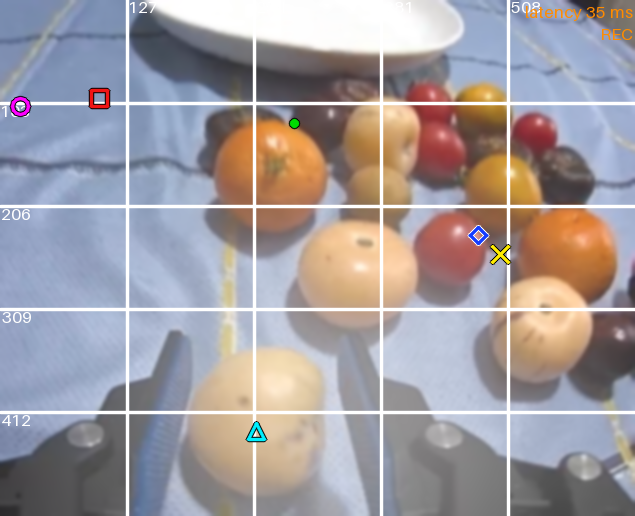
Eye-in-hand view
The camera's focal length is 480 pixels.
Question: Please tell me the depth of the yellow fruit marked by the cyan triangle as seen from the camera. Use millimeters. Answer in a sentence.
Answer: I'd say 109 millimetres.

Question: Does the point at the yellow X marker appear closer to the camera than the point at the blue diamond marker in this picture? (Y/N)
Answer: N

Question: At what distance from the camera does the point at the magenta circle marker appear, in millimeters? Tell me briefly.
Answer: About 241 millimetres.

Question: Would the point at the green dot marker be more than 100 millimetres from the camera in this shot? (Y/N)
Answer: Y

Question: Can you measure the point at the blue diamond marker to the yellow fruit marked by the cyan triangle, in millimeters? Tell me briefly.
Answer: Straight line: 125 millimetres.

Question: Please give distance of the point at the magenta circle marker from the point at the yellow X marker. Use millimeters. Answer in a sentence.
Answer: That's roughly 284 millimetres.

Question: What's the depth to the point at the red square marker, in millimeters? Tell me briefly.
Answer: 255 millimetres.

